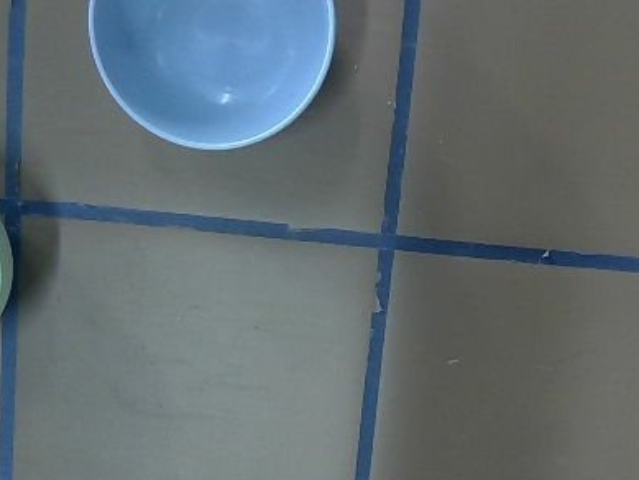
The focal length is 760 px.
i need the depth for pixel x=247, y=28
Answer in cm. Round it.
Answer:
47
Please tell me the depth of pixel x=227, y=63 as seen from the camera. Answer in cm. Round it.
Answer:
48
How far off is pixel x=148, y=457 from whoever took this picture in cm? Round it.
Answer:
51
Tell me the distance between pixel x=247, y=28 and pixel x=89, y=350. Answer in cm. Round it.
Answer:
23
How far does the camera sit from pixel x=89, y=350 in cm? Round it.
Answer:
51
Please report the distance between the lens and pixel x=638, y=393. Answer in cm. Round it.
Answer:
48
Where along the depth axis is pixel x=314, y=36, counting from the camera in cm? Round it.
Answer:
44
